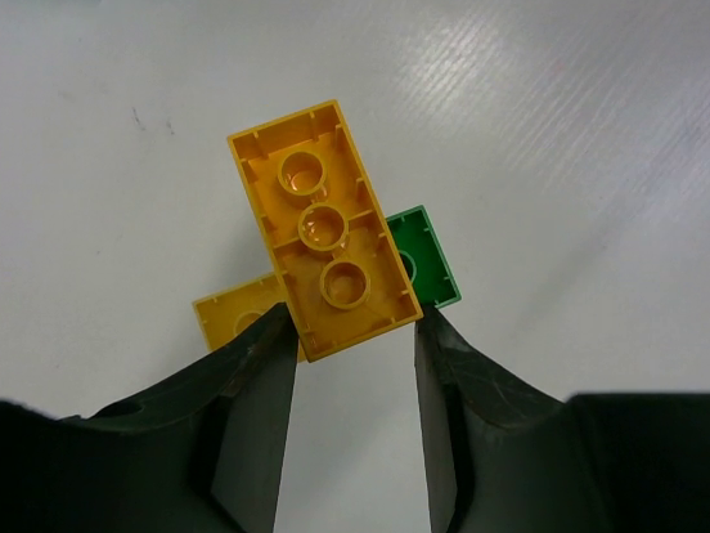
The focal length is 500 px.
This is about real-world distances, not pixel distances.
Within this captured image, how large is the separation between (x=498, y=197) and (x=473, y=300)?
0.06 m

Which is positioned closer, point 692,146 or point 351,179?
point 351,179

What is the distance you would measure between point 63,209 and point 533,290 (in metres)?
0.25

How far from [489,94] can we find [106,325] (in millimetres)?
234

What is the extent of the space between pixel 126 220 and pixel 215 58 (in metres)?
0.09

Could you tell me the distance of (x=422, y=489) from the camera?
0.29m

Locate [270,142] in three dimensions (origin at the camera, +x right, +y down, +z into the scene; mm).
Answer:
(-24, -36, 145)

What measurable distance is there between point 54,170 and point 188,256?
0.261ft

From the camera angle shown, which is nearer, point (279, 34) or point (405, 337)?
point (279, 34)

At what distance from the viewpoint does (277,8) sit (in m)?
0.23

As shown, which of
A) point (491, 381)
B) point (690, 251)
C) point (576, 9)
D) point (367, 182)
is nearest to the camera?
point (491, 381)

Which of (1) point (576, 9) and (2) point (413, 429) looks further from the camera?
(2) point (413, 429)

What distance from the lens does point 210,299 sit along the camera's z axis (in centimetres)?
17.8

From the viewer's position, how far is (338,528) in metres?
0.30

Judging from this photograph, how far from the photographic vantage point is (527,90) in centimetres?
23.6

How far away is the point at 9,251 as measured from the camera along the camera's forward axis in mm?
271

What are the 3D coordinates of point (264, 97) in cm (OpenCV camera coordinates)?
(-4.4, -8.2, 24.4)

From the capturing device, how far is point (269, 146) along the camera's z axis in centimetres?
14.5

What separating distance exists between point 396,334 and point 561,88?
0.485 ft

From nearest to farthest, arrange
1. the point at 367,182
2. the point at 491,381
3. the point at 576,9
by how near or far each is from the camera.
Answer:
the point at 491,381 < the point at 367,182 < the point at 576,9

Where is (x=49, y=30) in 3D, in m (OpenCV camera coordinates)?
(-0.147, -0.114, 0.243)

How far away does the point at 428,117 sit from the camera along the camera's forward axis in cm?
24.2

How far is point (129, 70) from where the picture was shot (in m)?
0.24
